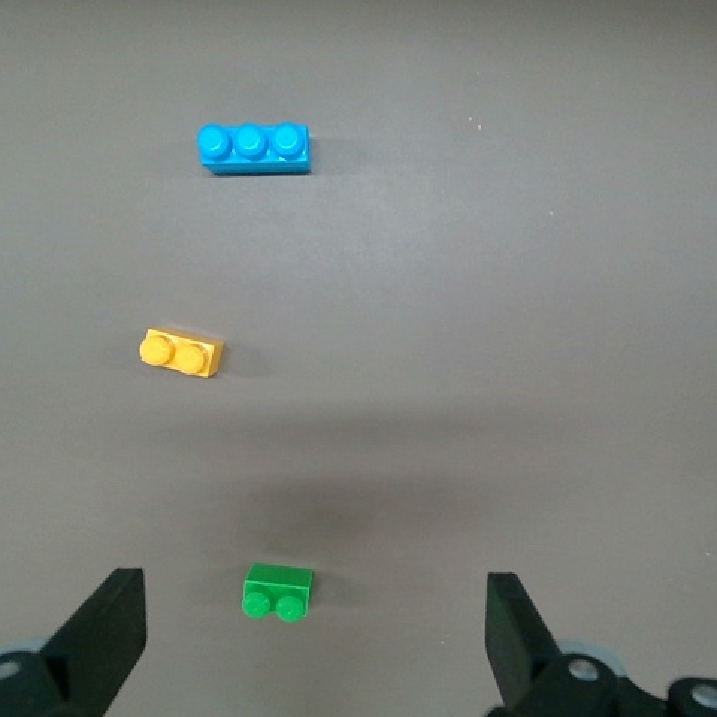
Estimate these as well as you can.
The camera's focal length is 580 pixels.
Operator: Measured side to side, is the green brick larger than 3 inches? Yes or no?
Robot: No.
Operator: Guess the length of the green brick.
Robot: Around 2.5 inches.
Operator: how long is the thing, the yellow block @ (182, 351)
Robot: Around 2.7 inches.
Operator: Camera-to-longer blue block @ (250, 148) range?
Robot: Around 19.3 inches.
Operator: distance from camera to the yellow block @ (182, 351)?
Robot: Around 20.3 inches.
